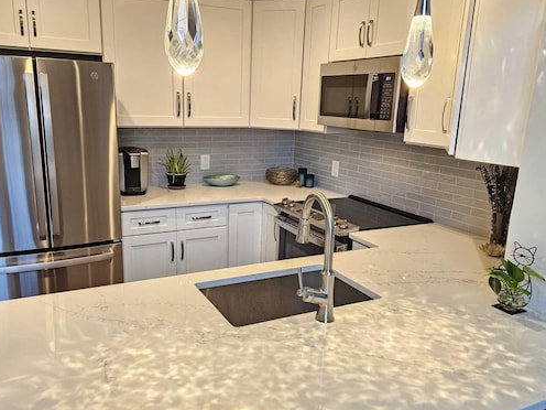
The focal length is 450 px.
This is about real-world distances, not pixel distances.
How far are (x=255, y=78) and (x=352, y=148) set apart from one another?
88cm

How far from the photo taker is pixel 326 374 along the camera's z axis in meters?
1.12

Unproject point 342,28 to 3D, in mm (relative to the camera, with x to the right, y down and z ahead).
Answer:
(433, -1096, 2808)

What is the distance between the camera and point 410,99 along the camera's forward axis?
7.80 ft

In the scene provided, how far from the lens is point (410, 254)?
2.06 meters

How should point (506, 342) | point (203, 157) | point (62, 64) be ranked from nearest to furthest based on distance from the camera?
1. point (506, 342)
2. point (62, 64)
3. point (203, 157)

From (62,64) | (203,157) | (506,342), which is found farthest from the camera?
(203,157)

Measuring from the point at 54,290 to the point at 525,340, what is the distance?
2.36 m

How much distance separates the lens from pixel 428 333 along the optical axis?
1344mm

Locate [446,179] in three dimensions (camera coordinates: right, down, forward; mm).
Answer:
(999, -149, 2616)

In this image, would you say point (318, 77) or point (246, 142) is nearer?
point (318, 77)

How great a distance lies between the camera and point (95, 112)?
8.25 feet

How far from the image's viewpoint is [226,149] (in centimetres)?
371

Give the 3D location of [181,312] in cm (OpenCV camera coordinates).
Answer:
(-29, 34, 142)

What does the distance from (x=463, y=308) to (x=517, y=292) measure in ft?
0.59

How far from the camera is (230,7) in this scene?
3182 millimetres

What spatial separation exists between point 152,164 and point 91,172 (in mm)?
902

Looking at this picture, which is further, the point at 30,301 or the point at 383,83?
the point at 383,83

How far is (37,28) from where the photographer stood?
2.66 meters

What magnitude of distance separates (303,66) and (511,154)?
183cm

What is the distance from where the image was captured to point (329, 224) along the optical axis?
50.8 inches

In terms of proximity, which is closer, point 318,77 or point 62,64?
point 62,64

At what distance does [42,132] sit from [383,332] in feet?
6.66
